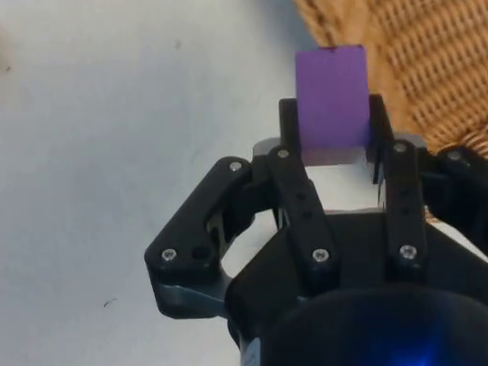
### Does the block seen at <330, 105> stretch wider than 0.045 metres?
Nope

